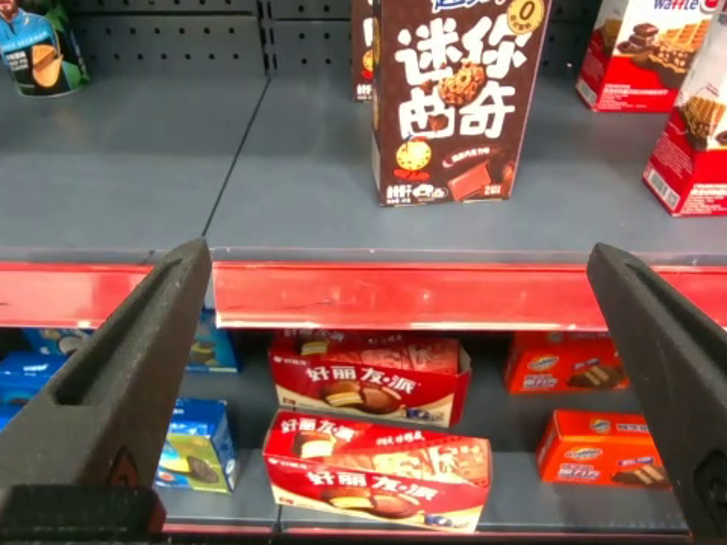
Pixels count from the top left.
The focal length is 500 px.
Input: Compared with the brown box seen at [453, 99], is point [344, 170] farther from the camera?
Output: Yes.
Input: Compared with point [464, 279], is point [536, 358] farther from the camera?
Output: Yes.
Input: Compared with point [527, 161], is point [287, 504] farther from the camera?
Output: Yes.
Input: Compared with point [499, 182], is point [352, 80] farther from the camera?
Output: Yes.
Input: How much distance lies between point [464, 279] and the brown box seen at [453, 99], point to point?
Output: 103 mm.
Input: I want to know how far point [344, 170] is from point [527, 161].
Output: 136 mm.
